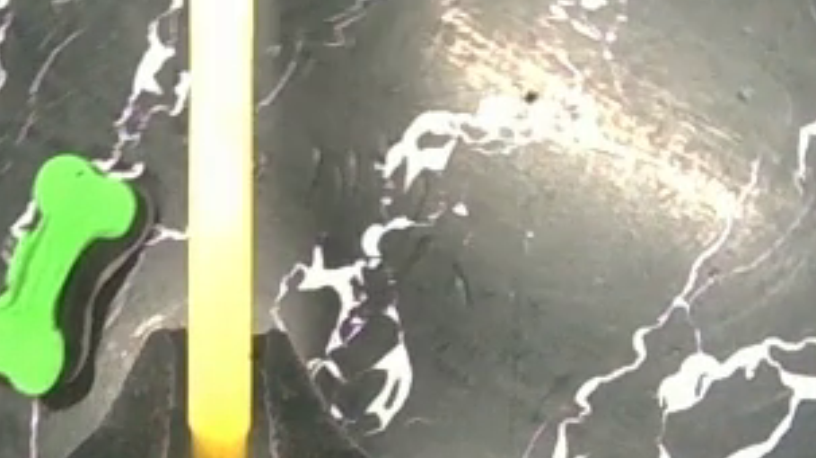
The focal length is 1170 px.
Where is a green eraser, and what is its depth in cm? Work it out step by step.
Pixel: (90, 203)
Opposite edges: (2, 376), (99, 171)
Span in the image = √((99 − 2)² + (376 − 171)²) = 227 px
Physical span ≈ 7.2 cm
Distance from the camera = focal length × physical span / span in the image = 1170 × 7.2 / 227 = 37.1 cm
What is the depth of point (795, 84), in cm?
34.3
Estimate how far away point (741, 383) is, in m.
0.347
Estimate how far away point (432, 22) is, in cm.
36.4
